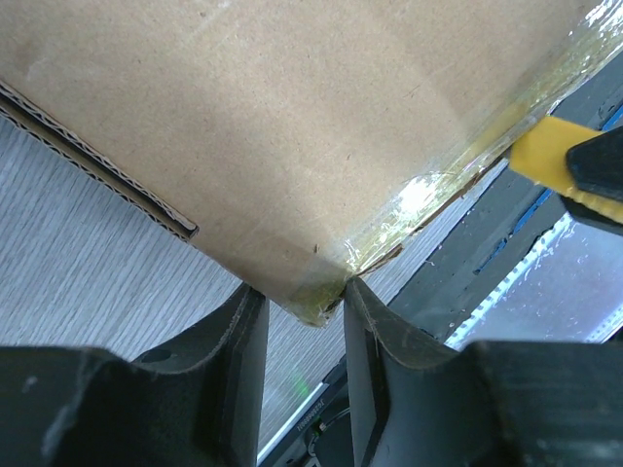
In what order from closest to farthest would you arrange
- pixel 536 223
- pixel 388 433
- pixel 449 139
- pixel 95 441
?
pixel 95 441 < pixel 388 433 < pixel 449 139 < pixel 536 223

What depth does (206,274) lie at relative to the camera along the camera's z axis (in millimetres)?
182

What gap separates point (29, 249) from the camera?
0.139 metres

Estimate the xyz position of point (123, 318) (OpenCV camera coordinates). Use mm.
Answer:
(-87, 38, 174)

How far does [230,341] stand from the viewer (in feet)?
0.268

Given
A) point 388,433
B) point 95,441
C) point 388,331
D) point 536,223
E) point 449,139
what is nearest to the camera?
point 95,441

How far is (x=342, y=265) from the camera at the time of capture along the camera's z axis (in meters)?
0.129

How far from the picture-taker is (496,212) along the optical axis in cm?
26.6

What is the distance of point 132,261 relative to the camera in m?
0.160

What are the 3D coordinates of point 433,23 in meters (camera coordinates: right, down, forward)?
(0.031, -0.054, 0.096)

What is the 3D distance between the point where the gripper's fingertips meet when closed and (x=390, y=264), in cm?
10.8

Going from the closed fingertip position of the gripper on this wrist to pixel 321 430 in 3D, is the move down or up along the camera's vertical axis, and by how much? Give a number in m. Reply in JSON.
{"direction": "down", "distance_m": 0.134}

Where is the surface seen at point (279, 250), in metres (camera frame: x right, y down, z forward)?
(-0.010, 0.004, 0.112)

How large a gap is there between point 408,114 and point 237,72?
51mm

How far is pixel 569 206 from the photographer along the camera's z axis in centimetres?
12.6

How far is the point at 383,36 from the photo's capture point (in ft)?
0.301

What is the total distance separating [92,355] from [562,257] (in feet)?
1.338

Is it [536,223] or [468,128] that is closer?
[468,128]

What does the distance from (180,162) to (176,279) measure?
105mm

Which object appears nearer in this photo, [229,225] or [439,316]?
[229,225]

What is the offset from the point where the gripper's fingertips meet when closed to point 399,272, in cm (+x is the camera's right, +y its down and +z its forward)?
(6.1, 0.7, 10.5)

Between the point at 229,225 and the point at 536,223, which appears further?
the point at 536,223

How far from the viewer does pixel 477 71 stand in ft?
0.362

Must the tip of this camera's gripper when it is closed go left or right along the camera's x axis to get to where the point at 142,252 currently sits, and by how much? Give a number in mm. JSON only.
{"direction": "left", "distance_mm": 68}

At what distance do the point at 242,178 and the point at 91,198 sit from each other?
0.258 feet

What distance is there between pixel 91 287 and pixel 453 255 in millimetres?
222

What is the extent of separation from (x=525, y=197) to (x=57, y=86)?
0.935 ft
